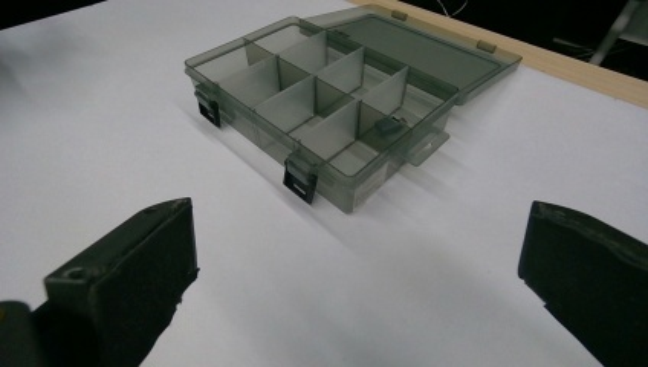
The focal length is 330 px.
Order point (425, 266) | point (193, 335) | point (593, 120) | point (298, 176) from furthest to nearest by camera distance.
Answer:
point (593, 120), point (298, 176), point (425, 266), point (193, 335)

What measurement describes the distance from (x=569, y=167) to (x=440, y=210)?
114mm

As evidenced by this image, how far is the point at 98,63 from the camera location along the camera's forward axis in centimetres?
37.6

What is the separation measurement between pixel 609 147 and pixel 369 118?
19.9 centimetres

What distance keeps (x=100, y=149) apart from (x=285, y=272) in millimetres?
204

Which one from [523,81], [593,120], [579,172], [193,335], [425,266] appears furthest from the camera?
[523,81]

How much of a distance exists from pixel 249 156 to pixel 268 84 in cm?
7.7

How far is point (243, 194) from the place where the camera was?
24.6cm

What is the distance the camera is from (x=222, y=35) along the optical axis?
40.9 cm

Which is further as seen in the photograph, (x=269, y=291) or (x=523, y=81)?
(x=523, y=81)

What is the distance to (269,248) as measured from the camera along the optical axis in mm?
217

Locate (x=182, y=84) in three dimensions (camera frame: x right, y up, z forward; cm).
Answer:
(-14.5, 10.2, 34.2)

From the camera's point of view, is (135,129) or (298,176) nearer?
(298,176)

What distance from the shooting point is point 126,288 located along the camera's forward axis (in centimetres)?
6.1

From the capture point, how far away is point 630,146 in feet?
0.882

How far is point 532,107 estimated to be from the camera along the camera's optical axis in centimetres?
30.4

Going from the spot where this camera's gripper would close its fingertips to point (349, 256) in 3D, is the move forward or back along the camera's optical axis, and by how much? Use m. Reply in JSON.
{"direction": "forward", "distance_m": 0.099}

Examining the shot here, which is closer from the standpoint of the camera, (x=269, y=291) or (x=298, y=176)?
(x=269, y=291)

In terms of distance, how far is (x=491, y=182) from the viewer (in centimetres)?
24.8

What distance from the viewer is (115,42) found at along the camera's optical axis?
408mm

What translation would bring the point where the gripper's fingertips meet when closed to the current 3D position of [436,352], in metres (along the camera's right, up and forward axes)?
(0.051, -0.083, 0.062)

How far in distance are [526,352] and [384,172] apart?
5.07 inches

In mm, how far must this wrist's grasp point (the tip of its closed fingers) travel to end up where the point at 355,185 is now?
92

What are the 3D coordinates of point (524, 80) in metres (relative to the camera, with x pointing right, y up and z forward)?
(0.203, 0.104, 0.332)

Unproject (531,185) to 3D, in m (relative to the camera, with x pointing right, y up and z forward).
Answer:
(0.154, -0.002, 0.245)

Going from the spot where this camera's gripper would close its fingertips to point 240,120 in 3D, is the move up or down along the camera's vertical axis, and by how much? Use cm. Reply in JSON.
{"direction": "up", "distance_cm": 5.8}

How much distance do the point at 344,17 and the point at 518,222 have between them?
31.6 centimetres
